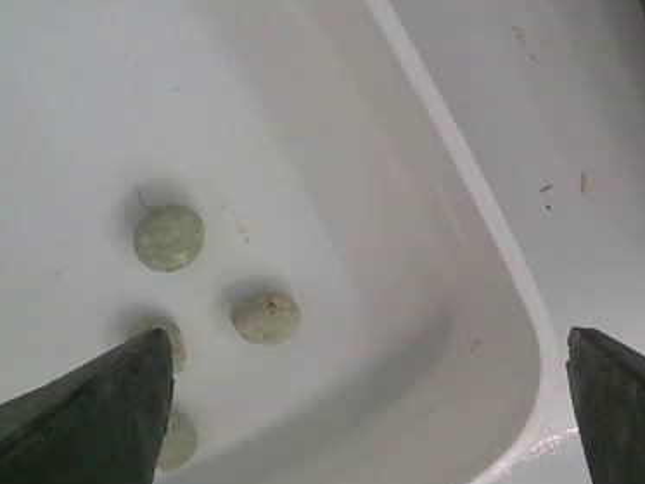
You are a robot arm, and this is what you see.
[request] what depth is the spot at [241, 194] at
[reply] Around 350mm.
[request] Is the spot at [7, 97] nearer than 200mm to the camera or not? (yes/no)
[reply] No.
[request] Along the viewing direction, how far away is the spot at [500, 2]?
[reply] Around 336mm.
